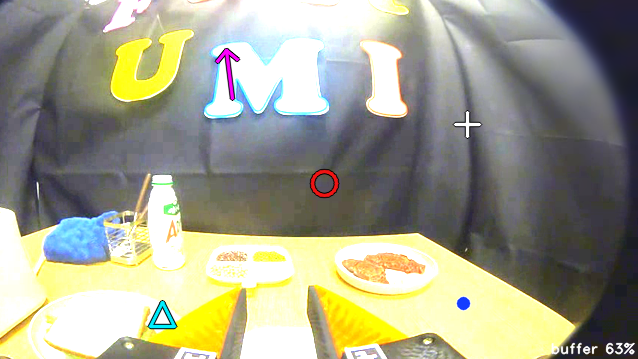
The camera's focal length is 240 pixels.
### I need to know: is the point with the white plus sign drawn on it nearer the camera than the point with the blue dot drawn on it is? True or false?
false

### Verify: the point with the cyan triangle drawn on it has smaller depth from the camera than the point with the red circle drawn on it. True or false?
true

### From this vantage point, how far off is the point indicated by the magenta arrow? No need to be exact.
62 centimeters

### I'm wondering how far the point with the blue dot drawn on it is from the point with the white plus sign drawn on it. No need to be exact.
68 centimeters

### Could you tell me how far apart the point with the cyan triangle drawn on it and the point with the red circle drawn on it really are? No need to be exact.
56 centimeters

